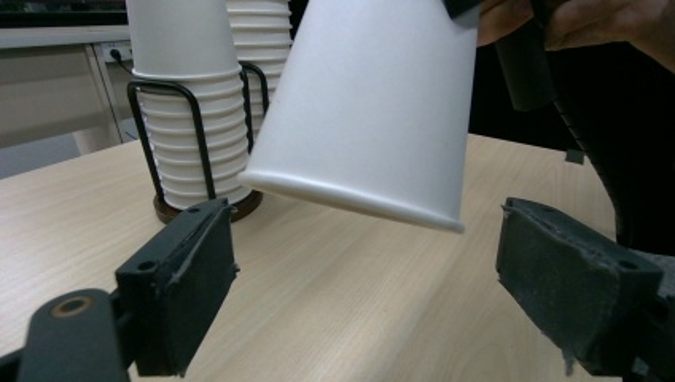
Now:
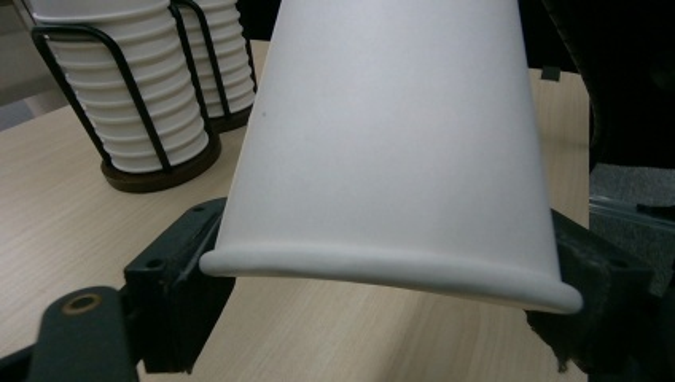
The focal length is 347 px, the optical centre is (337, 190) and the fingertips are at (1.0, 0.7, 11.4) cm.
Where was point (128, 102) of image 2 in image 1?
[193, 148]
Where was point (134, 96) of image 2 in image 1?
[200, 143]
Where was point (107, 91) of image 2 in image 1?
[178, 137]
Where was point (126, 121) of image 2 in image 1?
[187, 164]
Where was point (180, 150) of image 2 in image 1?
[229, 193]
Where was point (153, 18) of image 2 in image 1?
[227, 80]
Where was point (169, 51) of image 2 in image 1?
[235, 108]
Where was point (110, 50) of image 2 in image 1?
[190, 103]
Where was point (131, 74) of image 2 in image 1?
[202, 124]
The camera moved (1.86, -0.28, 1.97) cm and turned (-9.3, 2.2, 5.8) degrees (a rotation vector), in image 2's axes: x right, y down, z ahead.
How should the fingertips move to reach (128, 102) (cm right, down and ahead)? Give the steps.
In image 1: (193, 148)
Lens distortion: small
With the camera's turn undone = (193, 148) rotated by (9.3, -2.2, -5.8) degrees = (166, 104)
Shift in x = 166 − 128 = 38 px
Pixels from centre = 166 − 337 = -171 px
Depth = (focal length × move right − pixels from centre × move ahead) / shift = (347 × 1.86 − (-171) × 1.97) / 38 = (645.42 − (-336.87)) / 38 = 982.29 / 38 = 25.8 cm
Right of the camera ≈ -15.8 cm
Down from the camera ≈ -6.6 cm
From the fingertips = (right, down, depth) − fingertips = (-15.8, -6.6, 25.8) − (1.0, 0.7, 11.4) = (-16.8, -7.3, 14.4) cm
Would closing now pinch that exact spot? no
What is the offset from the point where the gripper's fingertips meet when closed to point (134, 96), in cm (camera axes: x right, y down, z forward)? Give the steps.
In image 1: (200, 143)
Lens distortion: small
With the camera's turn undone = (200, 143) rotated by (9.3, -2.2, -5.8) degrees = (172, 98)
Shift in x = 172 − 134 = 38 px
Pixels from centre = 172 − 337 = -165 px
Depth = (focal length × move right − pixels from centre × move ahead) / shift = (347 × 1.86 − (-165) × 1.97) / 38 = (645.42 − (-325.05)) / 38 = 970.47 / 38 = 25.5 cm
Right of the camera ≈ -15.1 cm
Down from the camera ≈ -7.0 cm
From the fingertips = (right, down, depth) − fingertips = (-15.1, -7.0, 25.5) − (1.0, 0.7, 11.4) = (-16.1, -7.7, 14.1) cm
Would closing now pinch that exact spot? no
